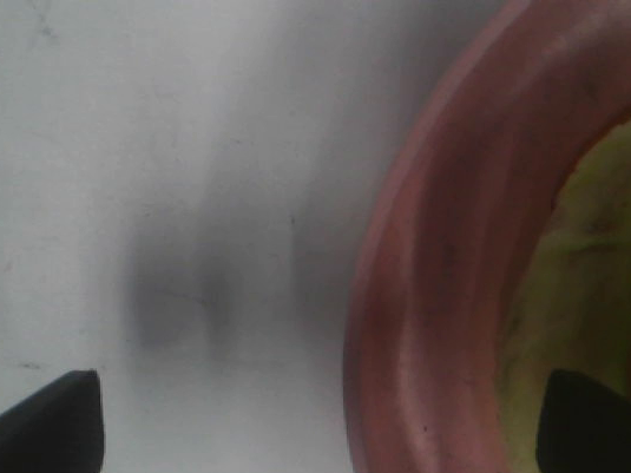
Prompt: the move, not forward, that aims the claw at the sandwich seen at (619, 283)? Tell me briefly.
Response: I'd say 0.063 metres to the right and 0.022 metres up.

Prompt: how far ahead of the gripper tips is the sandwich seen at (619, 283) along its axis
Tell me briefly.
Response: 0.014 metres or so.

